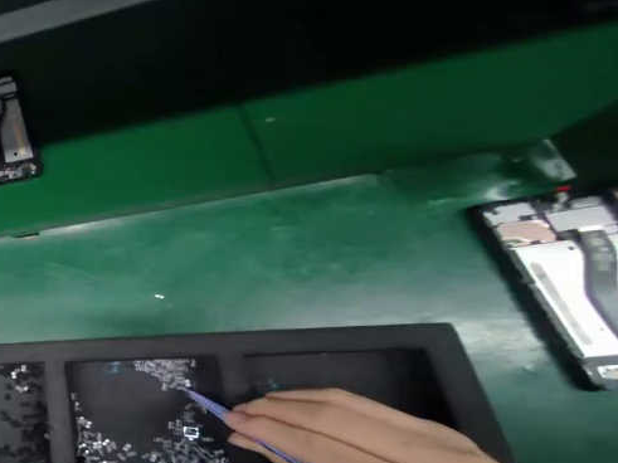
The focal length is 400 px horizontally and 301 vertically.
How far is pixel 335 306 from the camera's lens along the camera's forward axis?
0.367 m

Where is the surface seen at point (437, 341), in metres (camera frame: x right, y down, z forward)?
(0.073, 0.092, 0.347)

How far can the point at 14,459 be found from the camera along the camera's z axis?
21.7 centimetres

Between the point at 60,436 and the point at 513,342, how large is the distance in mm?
312

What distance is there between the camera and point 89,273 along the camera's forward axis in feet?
1.026

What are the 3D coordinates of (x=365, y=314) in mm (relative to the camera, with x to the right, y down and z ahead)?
(42, 77, 373)

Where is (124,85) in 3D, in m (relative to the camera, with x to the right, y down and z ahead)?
(-0.143, -0.191, 0.415)

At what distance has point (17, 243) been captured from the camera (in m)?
0.303

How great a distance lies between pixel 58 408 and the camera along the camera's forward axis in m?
0.230

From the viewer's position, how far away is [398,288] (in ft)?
1.299

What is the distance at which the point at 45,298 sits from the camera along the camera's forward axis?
289 mm

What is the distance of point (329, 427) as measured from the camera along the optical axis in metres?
0.236

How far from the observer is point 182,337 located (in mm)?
287
